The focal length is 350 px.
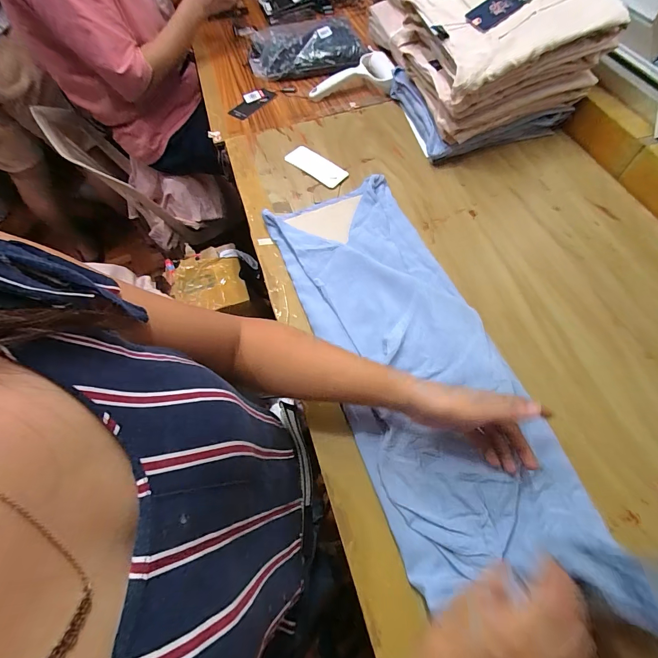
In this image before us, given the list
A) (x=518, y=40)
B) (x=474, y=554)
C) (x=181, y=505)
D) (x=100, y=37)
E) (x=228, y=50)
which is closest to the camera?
(x=181, y=505)

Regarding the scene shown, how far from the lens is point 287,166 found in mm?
613

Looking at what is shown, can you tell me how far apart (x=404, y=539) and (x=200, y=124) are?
103.8 centimetres

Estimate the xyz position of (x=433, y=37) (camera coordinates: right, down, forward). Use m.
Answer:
(0.167, -0.465, 0.505)

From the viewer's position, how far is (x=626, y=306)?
459mm

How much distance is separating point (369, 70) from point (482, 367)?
26.65 inches

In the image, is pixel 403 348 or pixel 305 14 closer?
pixel 403 348

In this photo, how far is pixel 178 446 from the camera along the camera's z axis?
0.21 m

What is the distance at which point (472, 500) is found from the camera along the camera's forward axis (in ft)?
1.22

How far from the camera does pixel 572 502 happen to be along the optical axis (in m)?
0.37

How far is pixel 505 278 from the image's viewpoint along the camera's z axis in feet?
1.61

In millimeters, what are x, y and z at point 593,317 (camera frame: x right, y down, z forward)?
(363, -18, 457)

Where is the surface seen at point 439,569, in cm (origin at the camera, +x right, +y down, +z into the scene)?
(10.8, 22.6, 35.6)

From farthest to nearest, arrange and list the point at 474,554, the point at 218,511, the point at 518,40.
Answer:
the point at 518,40 > the point at 474,554 > the point at 218,511

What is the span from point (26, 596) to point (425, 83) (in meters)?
0.71

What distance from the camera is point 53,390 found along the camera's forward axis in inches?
7.11

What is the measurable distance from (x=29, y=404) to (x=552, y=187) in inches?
27.40

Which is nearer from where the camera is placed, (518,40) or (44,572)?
(44,572)

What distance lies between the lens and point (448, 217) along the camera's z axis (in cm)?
53.9

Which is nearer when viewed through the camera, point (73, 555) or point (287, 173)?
point (73, 555)

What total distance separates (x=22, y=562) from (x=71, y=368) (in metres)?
0.08

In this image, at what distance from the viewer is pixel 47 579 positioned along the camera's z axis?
0.16m

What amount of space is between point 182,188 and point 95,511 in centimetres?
101.6
